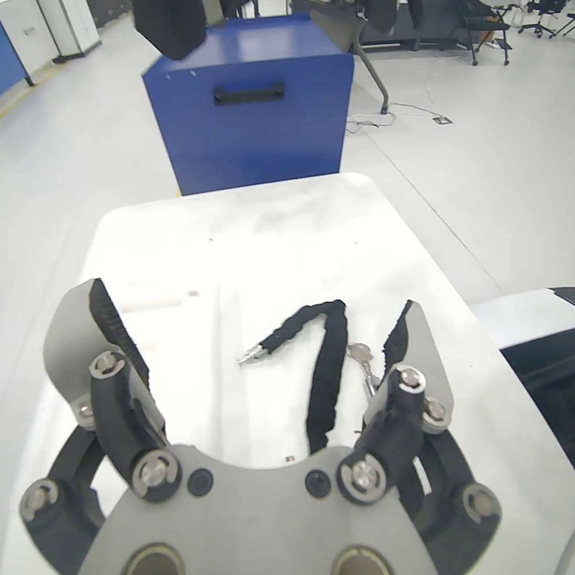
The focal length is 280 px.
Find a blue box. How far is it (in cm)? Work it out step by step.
Pixel: (248, 124)
Edge pixels: (155, 115), (351, 86)
Size in pixels = √((351 - 155)² + (115 - 86)²) = 198 px
Actual size ≈ 40.2 cm
Depth = focal length × actual size / size in pixels = 280 × 40.2 / 198 = 56.8 cm
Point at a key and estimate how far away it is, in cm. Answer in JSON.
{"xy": [361, 352], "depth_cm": 35.3}
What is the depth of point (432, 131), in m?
1.98
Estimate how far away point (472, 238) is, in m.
1.31
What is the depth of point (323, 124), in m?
0.58
